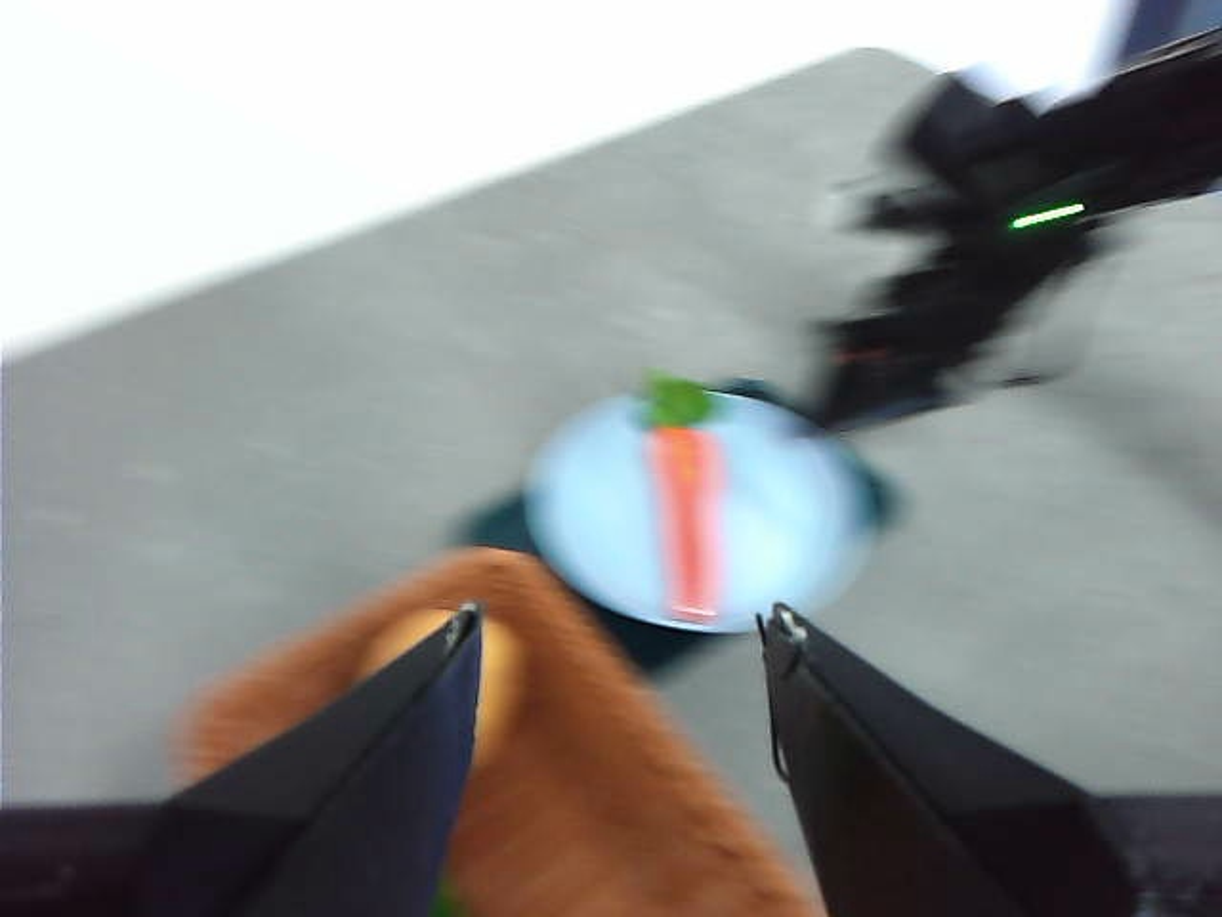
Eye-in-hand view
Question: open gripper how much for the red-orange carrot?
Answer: 0.040m, roughly.

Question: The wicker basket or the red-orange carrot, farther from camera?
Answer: The red-orange carrot is more distant.

